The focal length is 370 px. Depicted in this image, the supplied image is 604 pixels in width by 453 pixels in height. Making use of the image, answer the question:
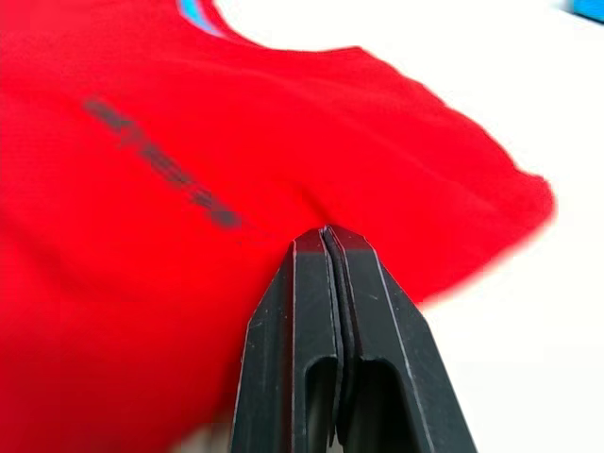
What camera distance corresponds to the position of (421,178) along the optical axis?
0.376 feet

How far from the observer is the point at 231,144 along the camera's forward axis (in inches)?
4.50

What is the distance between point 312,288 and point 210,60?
0.380ft

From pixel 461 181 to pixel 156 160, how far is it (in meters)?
0.09

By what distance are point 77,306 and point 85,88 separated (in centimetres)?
8.8

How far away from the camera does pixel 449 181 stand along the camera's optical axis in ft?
0.38

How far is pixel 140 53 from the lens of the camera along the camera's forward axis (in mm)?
143

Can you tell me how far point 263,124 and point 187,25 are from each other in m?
0.08

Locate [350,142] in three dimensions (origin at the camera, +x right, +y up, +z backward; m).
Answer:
(0.016, 0.026, -0.118)

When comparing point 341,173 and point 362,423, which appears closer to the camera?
point 362,423

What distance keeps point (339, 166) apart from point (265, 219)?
2.8cm

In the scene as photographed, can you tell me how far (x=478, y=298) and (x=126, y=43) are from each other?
0.16 meters

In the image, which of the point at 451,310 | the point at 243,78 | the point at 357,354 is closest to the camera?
the point at 357,354

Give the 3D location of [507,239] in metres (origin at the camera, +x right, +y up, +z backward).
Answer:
(0.059, -0.004, -0.106)

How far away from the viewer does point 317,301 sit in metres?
0.06

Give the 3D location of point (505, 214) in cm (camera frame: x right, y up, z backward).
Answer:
(6.1, 0.3, -11.0)

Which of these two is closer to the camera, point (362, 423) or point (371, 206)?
point (362, 423)

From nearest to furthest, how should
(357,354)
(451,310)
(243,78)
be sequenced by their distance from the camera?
(357,354) → (451,310) → (243,78)

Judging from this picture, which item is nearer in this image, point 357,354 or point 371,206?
point 357,354

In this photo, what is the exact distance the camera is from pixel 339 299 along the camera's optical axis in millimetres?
65

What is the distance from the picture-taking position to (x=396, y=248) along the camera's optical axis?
4.01 inches

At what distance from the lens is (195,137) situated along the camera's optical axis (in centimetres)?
11.6

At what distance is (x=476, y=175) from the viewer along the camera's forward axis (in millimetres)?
119
